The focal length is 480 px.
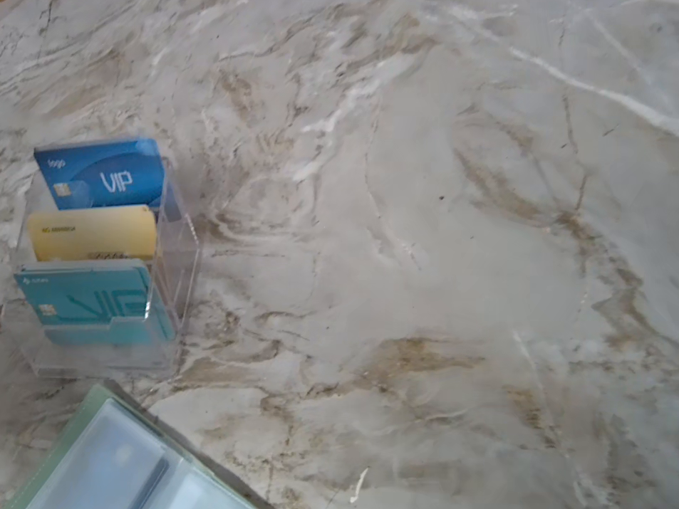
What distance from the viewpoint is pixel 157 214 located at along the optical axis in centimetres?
28.3

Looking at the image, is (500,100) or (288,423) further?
(500,100)

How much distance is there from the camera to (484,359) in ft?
0.90

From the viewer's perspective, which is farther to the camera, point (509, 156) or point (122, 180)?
point (509, 156)

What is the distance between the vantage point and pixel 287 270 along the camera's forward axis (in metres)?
0.32

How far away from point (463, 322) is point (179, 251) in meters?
0.18

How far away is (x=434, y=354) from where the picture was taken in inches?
10.93

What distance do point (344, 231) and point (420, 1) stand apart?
0.751ft

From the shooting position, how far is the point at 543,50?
396 mm

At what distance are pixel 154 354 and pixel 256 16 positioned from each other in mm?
327

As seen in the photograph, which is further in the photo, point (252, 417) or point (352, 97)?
point (352, 97)

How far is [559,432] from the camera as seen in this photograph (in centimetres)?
25.0

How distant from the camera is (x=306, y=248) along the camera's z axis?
1.068 ft

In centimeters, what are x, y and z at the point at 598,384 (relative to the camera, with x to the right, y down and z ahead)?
(12.9, 6.4, 26.1)

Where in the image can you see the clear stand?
(181,259)

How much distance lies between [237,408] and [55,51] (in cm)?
44.0

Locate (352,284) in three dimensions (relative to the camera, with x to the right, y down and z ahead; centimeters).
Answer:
(0.6, 1.9, 30.8)

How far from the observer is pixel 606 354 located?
270mm
